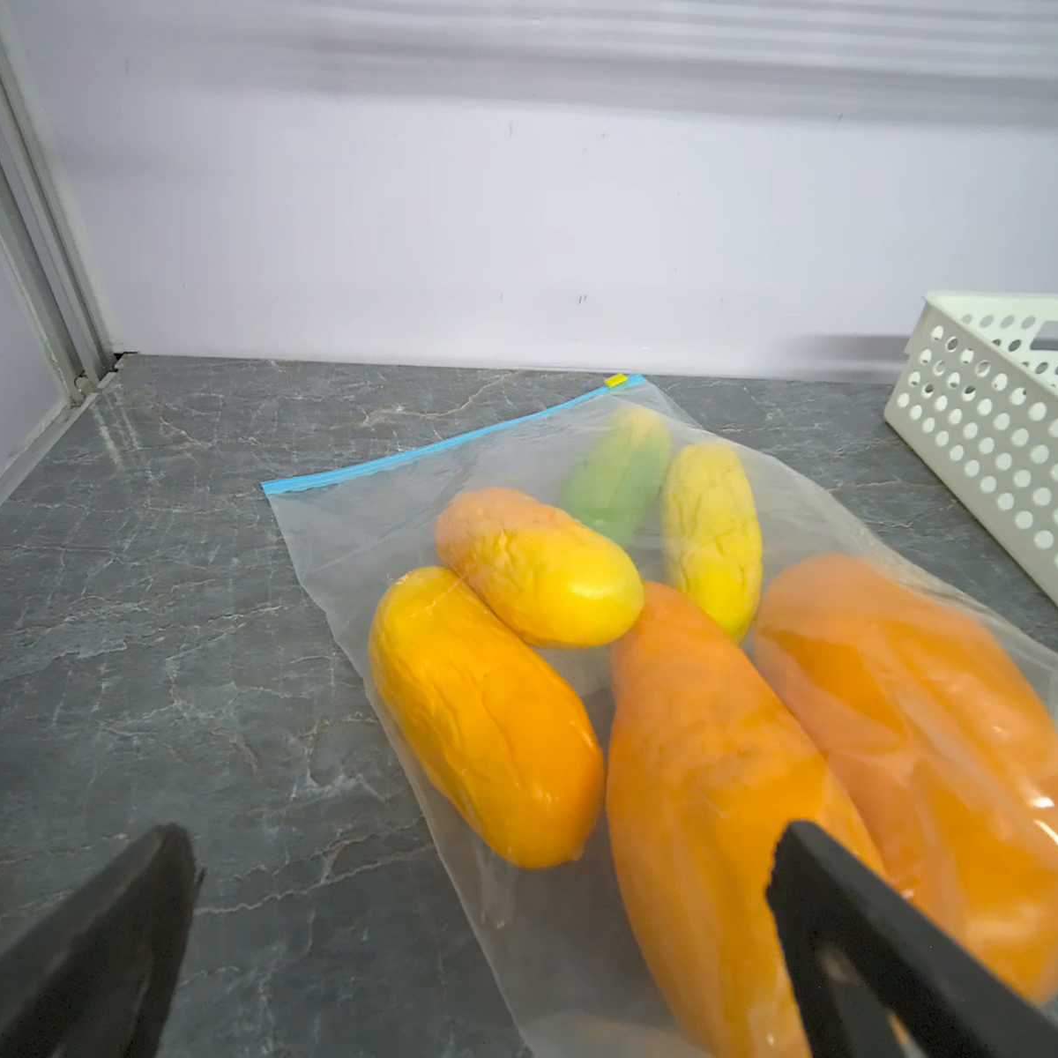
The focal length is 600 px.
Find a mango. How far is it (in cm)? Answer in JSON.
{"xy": [494, 725], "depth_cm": 19.9}
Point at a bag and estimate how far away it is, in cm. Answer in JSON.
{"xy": [882, 729], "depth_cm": 17.4}
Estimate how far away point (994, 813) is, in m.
0.152
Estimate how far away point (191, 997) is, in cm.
18.3
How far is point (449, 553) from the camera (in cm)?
26.9
